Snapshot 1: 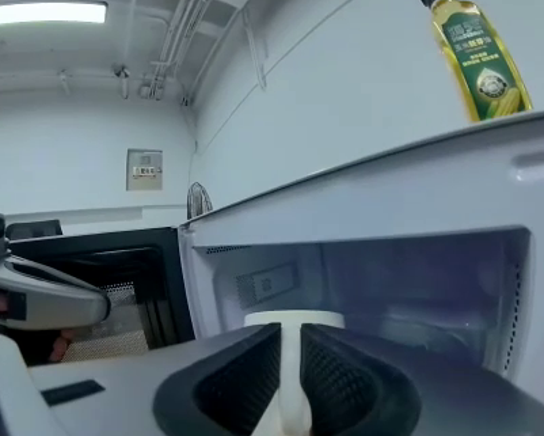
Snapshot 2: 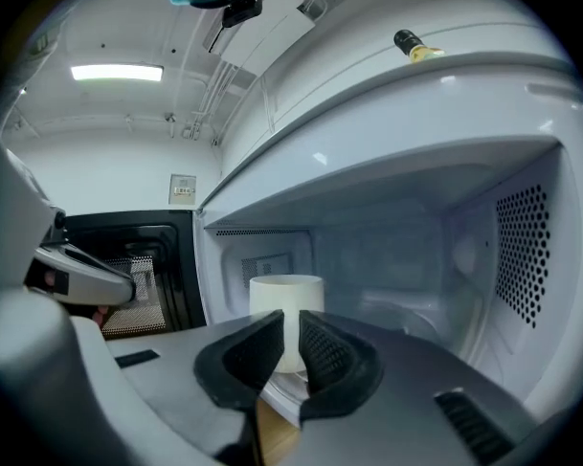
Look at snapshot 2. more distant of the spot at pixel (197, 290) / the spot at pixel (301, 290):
The spot at pixel (197, 290).
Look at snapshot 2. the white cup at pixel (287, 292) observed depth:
0.12 m.
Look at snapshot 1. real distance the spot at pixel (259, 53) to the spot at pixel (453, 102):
1.47 m.
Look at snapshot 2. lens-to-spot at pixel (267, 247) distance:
0.29 m.
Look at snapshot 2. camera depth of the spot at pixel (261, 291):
0.13 m.
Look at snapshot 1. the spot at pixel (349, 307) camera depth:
0.36 m.
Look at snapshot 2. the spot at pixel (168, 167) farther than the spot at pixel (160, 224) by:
1.72 m.
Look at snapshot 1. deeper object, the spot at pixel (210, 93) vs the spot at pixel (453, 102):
The spot at pixel (210, 93).
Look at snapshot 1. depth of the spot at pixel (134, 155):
2.25 m.
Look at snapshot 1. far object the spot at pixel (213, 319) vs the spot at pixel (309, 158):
The spot at pixel (309, 158).
